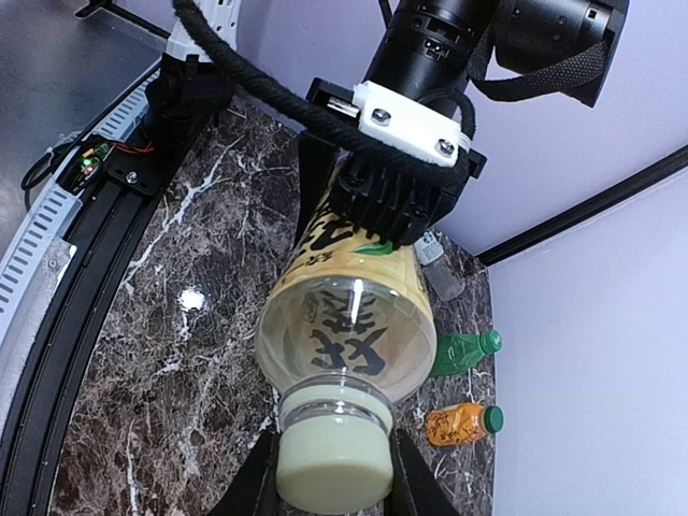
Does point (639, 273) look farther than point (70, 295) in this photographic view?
Yes

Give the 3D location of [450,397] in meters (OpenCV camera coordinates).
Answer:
(0.205, 0.242, 0.594)

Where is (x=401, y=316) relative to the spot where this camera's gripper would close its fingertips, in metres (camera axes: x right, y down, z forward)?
(0.020, -0.035, 0.013)

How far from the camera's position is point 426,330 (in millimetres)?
110

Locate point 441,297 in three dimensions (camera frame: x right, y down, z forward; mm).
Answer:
(200, 71, 665)

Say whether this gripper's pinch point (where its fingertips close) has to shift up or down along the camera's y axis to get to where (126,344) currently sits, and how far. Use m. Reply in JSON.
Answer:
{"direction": "down", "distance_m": 0.033}

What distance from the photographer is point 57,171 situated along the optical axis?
0.331 meters

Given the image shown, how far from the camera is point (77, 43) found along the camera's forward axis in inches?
15.33

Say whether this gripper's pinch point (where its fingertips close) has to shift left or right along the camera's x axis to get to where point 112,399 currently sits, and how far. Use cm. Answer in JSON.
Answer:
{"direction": "left", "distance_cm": 21.3}

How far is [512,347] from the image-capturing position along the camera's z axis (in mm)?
735

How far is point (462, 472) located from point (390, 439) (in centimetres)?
59.6

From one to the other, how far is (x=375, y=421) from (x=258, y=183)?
1.528ft

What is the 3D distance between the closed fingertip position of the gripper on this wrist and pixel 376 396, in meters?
0.019

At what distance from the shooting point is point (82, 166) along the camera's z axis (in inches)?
13.84

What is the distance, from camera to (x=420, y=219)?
4.50 inches

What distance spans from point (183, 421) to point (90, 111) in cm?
39.3

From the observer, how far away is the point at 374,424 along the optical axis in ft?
0.282

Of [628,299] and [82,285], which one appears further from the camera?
[628,299]

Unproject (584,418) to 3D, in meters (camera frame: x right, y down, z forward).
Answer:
(0.462, 0.294, 0.527)

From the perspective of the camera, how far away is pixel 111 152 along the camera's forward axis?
382mm

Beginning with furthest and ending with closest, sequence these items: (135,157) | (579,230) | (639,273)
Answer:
1. (579,230)
2. (639,273)
3. (135,157)

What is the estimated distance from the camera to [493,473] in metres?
0.597

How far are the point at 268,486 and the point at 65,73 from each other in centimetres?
55.0

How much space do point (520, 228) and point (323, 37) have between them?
0.615 m

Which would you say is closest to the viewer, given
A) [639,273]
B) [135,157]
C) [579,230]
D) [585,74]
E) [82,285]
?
[585,74]

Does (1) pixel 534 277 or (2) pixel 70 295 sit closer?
(2) pixel 70 295

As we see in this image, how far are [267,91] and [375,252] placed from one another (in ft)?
0.198
